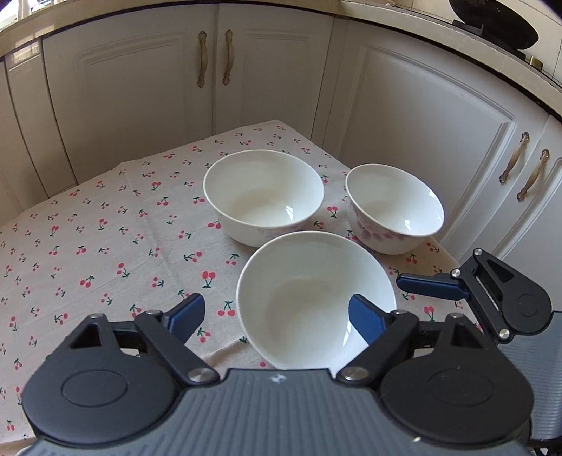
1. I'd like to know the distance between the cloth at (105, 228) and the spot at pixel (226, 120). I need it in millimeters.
Approximately 495 mm
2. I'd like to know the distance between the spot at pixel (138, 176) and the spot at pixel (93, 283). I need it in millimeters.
Approximately 160 mm
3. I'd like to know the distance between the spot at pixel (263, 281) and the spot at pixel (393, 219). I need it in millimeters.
Approximately 187 mm
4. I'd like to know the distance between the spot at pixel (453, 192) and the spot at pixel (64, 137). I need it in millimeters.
Approximately 924 mm
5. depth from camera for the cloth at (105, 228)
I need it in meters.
Approximately 0.246 m
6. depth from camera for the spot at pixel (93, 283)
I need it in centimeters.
Approximately 20.2 cm
